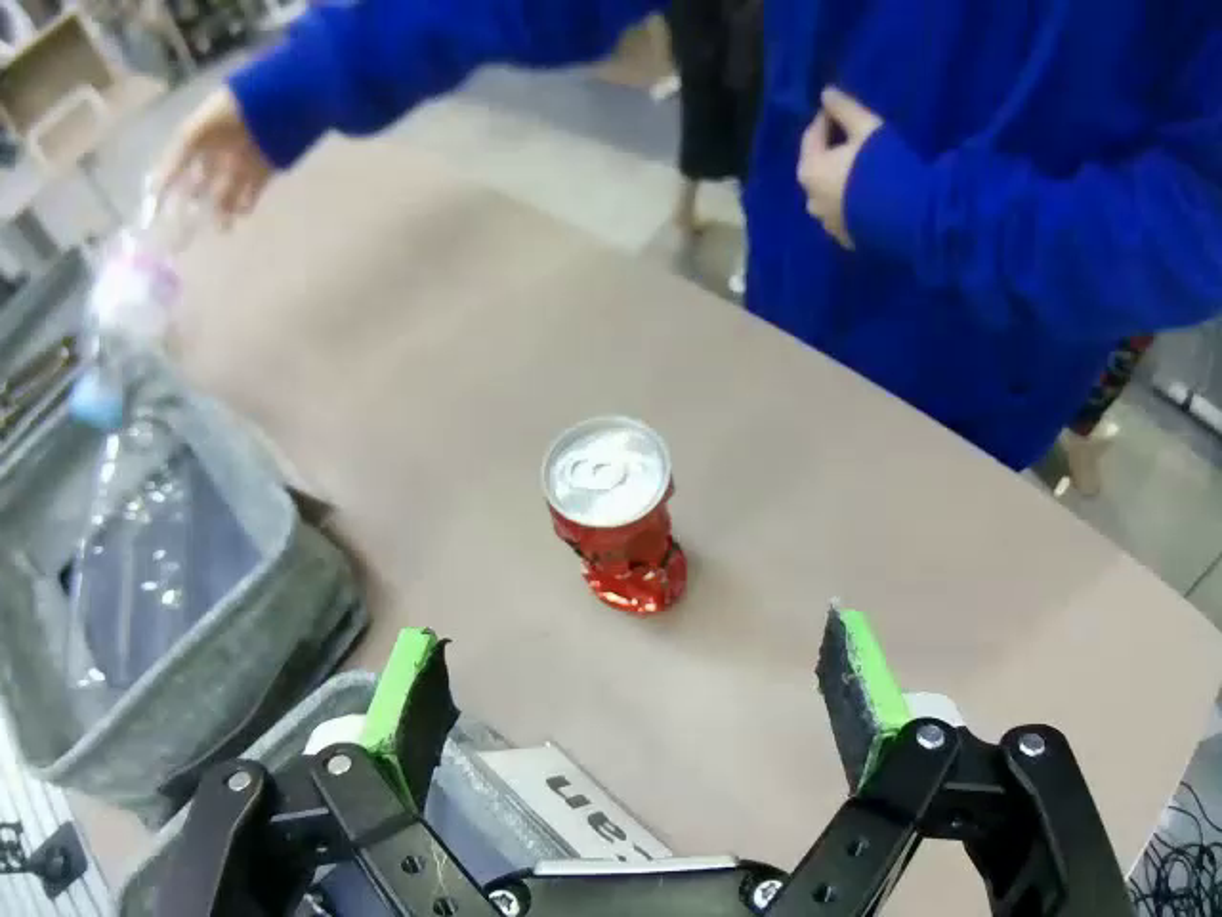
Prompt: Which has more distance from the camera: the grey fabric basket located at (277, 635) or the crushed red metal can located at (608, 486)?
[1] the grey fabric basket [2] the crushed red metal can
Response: [1]

